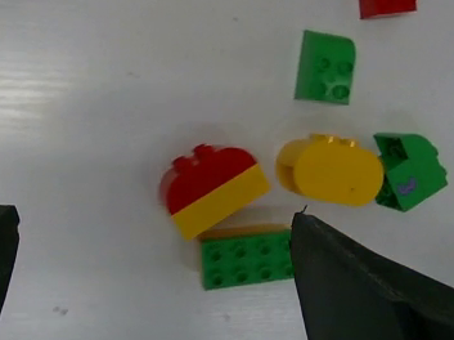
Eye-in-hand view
**If this photo were placed immediately to the left of another photo, would the oval yellow brick at pixel <323, 168> be closer to the join than to this photo's outer edge?**
yes

**Would tapping the green square at pixel <327, 56> from the right move it closer to the middle of the image?**
yes

**Suppose the image is mirrored so that its top and bottom trade places. Is the oval yellow brick at pixel <323, 168> then on the left or right side?**
right

